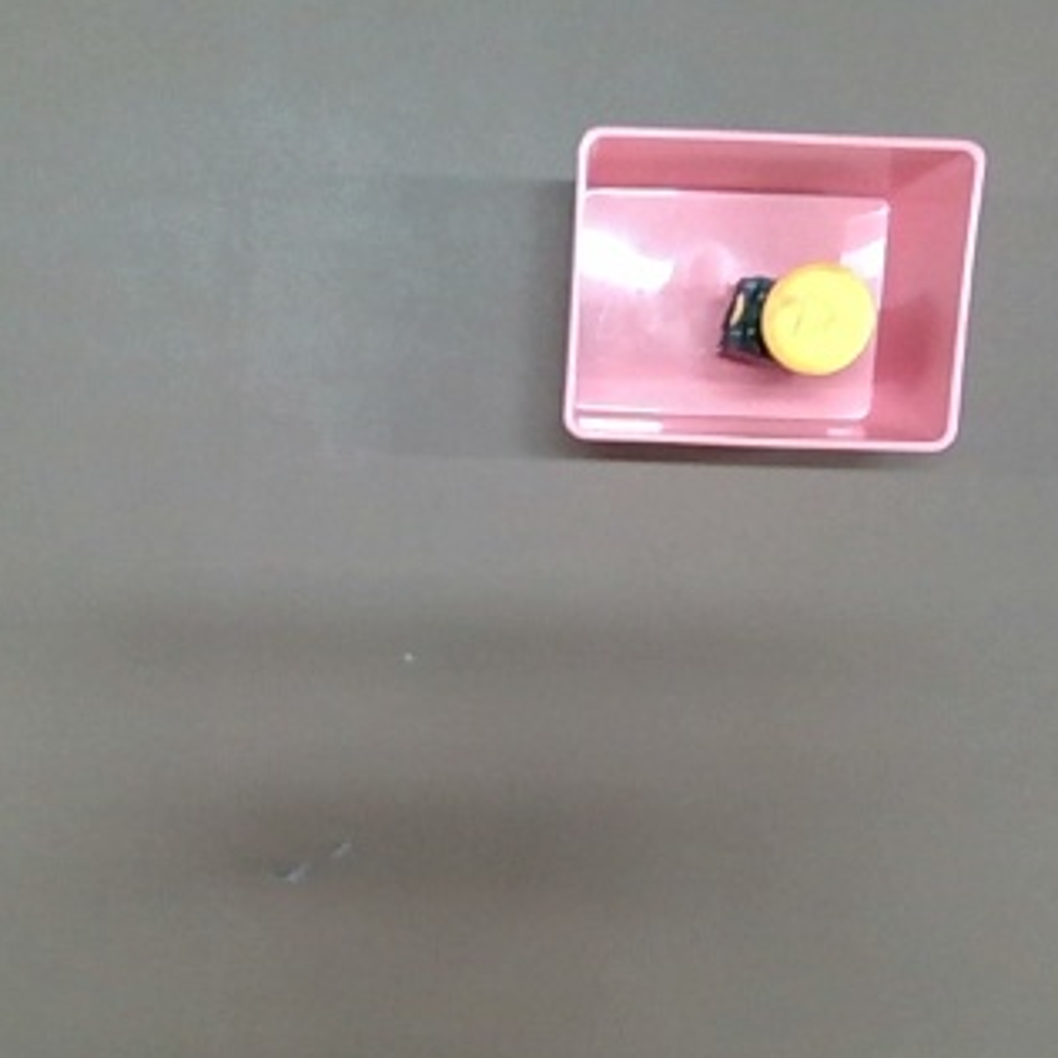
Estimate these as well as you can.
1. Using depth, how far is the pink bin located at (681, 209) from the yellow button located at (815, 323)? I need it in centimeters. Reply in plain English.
They're about 10.1 cm apart.
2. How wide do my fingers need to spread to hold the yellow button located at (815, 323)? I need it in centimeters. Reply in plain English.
I'd put it at 3.9 cm.
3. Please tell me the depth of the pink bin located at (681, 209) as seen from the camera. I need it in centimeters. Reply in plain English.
Looks like 52.6 cm.
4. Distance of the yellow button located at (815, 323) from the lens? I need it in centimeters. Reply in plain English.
Estimated at 45.5 cm.
